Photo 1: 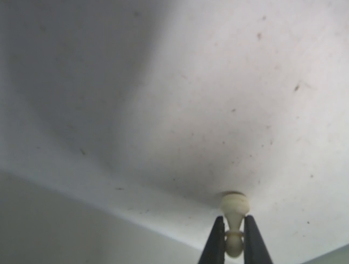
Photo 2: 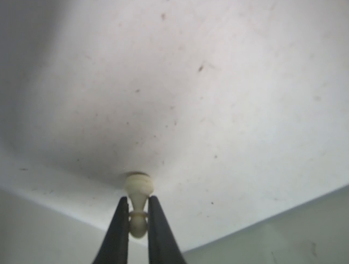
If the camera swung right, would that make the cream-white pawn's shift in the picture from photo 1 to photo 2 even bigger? Yes.
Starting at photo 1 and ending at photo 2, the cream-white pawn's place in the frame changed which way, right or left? Left.
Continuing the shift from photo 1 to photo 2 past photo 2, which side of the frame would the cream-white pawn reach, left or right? Left.
